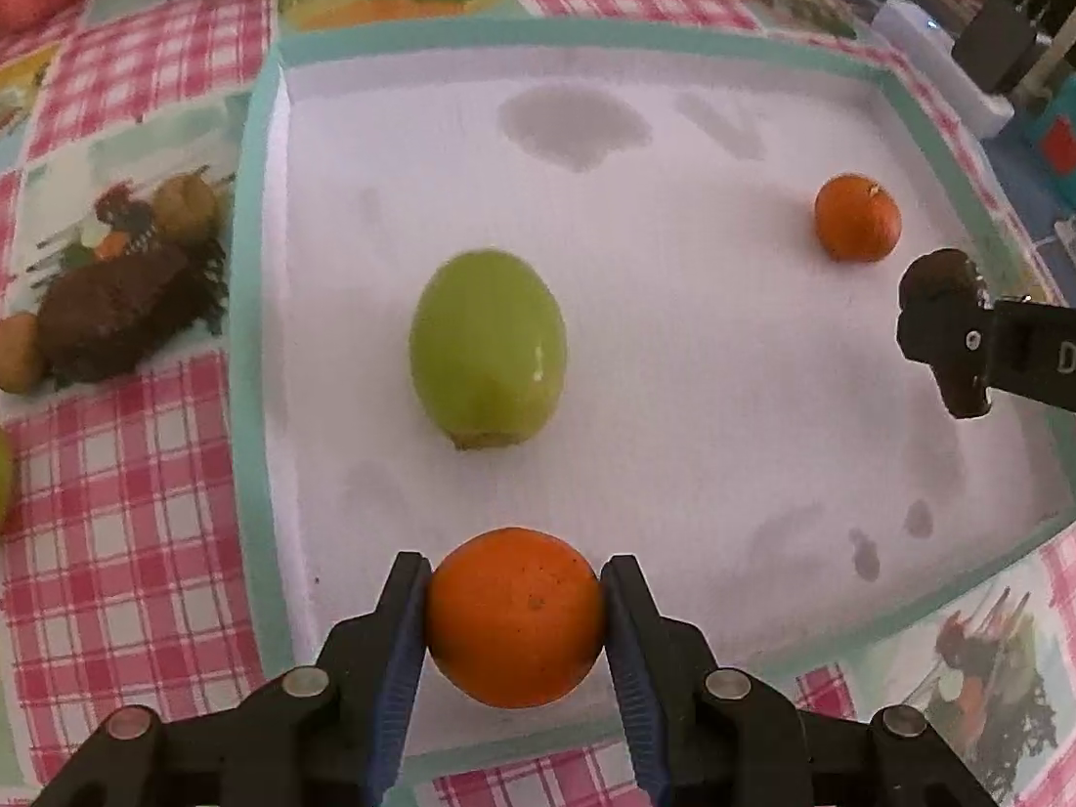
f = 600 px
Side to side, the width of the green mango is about 3.8 cm.
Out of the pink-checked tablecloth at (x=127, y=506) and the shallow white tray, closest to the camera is the pink-checked tablecloth.
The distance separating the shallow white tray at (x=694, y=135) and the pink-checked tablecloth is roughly 24.1 cm.
